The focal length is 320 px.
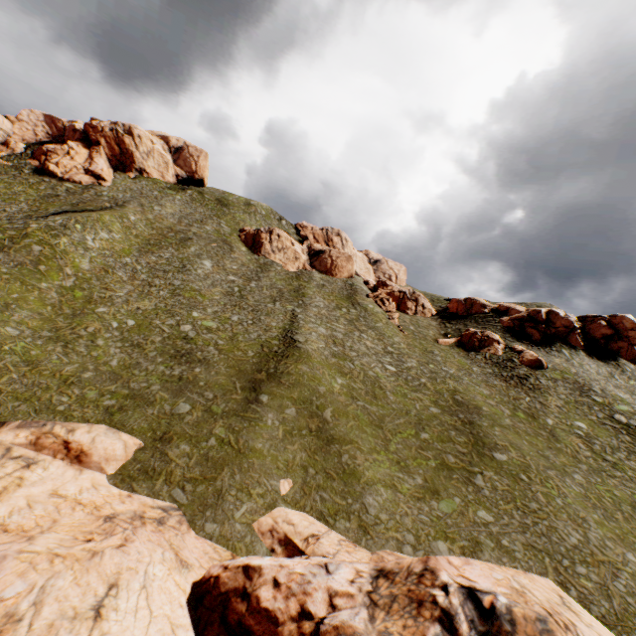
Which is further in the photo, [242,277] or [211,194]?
[211,194]

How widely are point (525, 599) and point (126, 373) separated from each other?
3037cm

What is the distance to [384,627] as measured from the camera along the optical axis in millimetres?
11008

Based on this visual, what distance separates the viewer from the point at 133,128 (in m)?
70.7

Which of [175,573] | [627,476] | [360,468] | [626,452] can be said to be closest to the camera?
[175,573]

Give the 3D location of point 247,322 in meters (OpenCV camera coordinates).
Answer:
(-8.93, 0.57, 40.53)

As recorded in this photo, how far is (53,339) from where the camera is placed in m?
28.9

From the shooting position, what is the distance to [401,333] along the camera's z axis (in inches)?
1999

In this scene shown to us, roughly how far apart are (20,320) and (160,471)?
21.3 metres

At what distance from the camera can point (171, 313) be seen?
38.2m

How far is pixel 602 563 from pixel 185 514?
82.9 feet

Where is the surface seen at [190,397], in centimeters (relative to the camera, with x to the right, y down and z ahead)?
(-1078, 675, 2684)

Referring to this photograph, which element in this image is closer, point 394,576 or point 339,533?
point 394,576

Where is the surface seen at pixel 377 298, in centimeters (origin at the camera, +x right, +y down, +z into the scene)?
(1061, -348, 5706)

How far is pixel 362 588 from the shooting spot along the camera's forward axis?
12.5m

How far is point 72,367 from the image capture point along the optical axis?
2719 centimetres

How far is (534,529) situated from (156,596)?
74.3ft

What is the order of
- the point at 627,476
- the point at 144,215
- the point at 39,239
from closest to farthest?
the point at 627,476, the point at 39,239, the point at 144,215

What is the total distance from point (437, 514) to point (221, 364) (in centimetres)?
2232

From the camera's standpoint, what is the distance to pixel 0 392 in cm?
2281

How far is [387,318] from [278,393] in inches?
1122

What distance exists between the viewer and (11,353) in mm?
25828

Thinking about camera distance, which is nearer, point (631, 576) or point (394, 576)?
point (394, 576)
